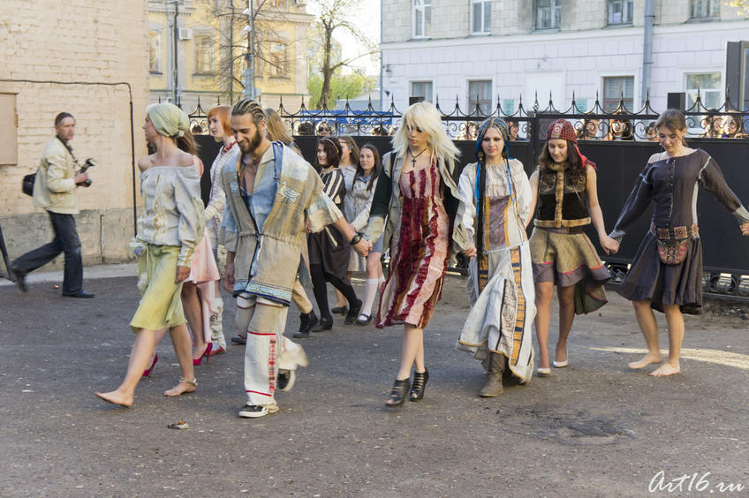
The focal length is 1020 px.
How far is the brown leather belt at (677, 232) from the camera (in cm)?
694.1
